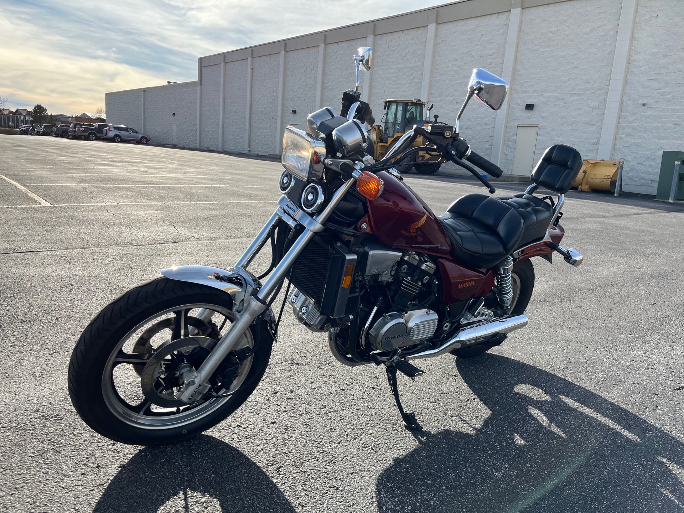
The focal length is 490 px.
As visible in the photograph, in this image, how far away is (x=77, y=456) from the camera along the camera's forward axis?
7.34 feet

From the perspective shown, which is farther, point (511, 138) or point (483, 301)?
point (511, 138)

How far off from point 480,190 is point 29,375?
14.4 m

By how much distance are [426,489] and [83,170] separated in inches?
578

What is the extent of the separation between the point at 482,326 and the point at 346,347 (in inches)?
37.5

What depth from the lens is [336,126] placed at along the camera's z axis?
91.7 inches

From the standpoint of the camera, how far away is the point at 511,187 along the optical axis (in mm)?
17906

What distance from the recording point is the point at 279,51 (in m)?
37.8

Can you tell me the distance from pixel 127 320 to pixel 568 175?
10.1 feet

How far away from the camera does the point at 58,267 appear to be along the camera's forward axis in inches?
190

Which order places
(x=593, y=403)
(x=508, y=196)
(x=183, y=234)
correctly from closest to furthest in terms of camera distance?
(x=593, y=403), (x=508, y=196), (x=183, y=234)

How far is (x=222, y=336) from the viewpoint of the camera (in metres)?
2.41

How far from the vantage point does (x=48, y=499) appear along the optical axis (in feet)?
6.48

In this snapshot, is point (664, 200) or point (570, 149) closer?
point (570, 149)

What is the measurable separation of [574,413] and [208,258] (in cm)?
388

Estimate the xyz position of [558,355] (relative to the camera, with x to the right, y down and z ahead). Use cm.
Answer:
(167, 77, 380)

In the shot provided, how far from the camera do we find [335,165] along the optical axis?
2258 mm

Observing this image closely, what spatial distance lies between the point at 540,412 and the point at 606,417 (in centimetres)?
40

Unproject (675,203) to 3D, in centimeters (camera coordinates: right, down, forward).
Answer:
(1106, -174, 1633)

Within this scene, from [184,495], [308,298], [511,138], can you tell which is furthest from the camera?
[511,138]

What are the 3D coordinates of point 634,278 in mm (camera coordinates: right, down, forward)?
(3600, 265, 6059)

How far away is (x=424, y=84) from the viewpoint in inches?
1096

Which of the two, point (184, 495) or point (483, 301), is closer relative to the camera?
point (184, 495)
